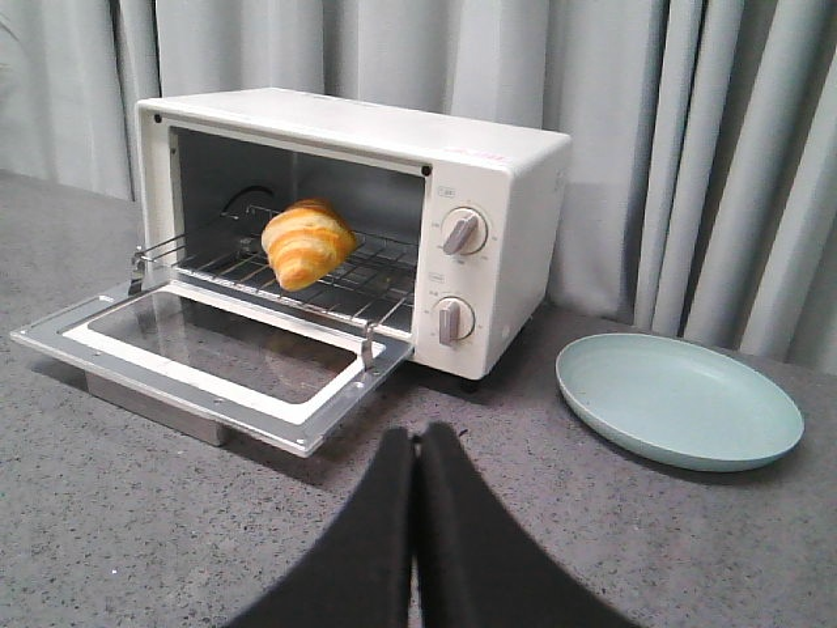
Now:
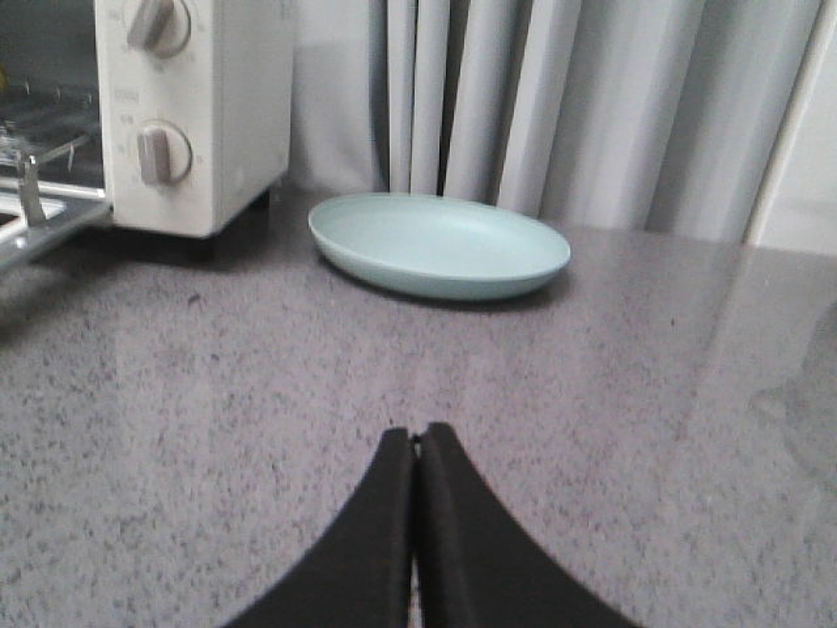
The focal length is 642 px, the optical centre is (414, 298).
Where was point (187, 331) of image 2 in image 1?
hidden
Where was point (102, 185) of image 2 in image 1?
[410, 330]
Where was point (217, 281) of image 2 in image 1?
[480, 415]
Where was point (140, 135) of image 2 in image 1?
[442, 309]
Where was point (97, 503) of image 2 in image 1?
hidden
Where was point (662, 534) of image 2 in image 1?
out of view
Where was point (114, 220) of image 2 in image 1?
[414, 359]
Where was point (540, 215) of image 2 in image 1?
[789, 355]
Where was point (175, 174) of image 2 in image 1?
[461, 335]
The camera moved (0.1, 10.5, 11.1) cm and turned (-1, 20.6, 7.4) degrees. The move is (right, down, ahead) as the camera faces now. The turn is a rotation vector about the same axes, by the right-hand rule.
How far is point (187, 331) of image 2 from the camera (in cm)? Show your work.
Same point in image 1: hidden, so can't triangulate
Estimated depth ≈ 35.7 cm
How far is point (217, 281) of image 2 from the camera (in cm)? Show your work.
Same point in image 1: (480, 415)
Lens distortion: small
Without the rotation = (480, 415) rotated by (1, -20.6, -7.4) degrees = (260, 412)
Parallax in y = 412 - 281 = 131 px
Pixels from centre = 412 - 298 = 114 px
Depth = (focal length * move down - pixels from centre * move ahead) / parallax = (642 * 10.5 - 114 * 11.1) / 131 = (6741 - 1265.4) / 131 = 5475.6 / 131 = 41.8 cm
